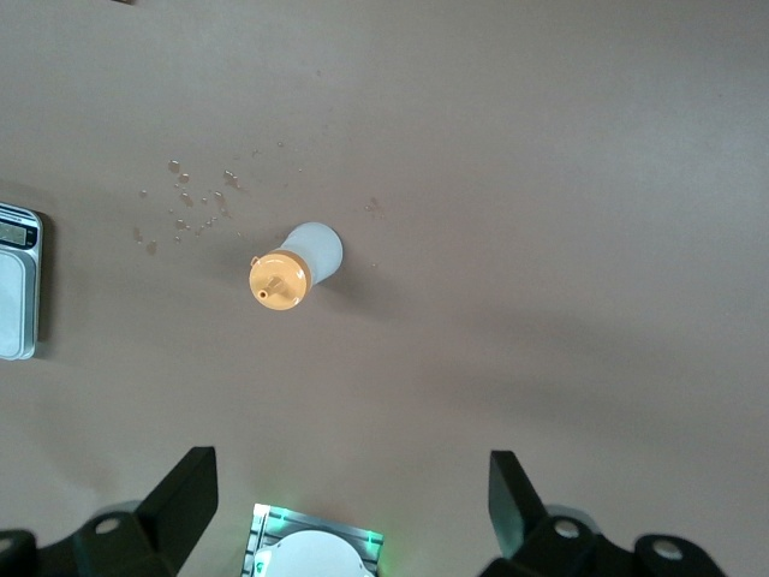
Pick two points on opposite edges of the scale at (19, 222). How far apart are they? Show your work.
Real size ≈ 19.4 cm
Opposite edges: (21, 208), (21, 358)
Size in the image = 358 - 208 = 150 px
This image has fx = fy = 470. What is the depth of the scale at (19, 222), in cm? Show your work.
Depth = focal length · real size / size in the image = 470 · 19.4 / 150 = 60.8 cm
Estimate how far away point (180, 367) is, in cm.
62.8
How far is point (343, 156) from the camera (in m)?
0.54
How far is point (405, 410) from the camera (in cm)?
62.4
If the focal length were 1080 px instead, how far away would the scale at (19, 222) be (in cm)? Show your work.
Depth = focal length · real size / size in the image = 1080 · 19.4 / 150 = 139.7 cm
